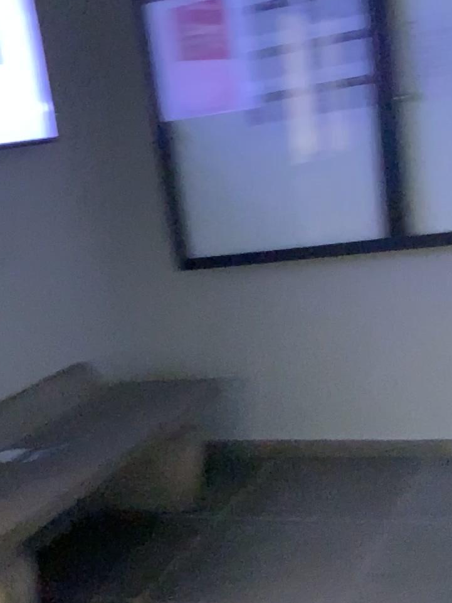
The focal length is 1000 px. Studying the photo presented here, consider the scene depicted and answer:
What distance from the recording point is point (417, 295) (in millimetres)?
4048

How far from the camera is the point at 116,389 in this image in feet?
13.7

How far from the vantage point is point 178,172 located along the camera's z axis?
4.29 meters

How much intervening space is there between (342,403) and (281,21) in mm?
1549

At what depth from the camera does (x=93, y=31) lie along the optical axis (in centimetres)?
427

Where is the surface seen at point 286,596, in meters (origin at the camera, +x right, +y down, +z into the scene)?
(0.19, 0.93, 3.08)

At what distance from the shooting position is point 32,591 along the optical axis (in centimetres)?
307

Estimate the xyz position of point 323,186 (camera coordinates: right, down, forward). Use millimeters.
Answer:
(389, -452, 4048)

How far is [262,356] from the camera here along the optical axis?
14.2 feet

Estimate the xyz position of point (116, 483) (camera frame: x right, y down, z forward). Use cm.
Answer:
(-43, 71, 385)

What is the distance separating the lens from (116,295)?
14.4 ft

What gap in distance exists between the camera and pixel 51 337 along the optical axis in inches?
158

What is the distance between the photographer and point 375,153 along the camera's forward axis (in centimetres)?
396
